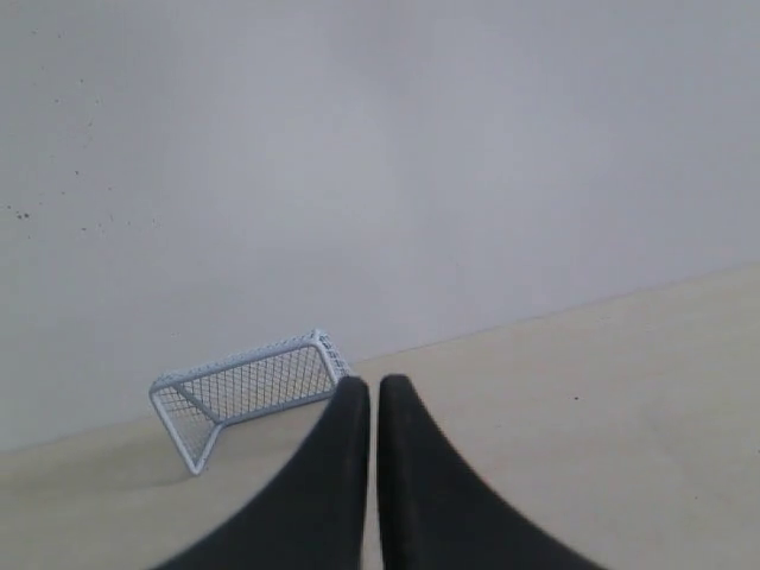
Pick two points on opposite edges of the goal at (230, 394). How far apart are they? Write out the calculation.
Real span ≈ 21.6 cm
Opposite edges: (168, 431), (329, 337)
Span in the image = √((329 - 168)² + (431 - 337)²) = 186 px
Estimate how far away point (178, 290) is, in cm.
77.3
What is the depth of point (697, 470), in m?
0.458
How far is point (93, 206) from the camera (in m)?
0.739
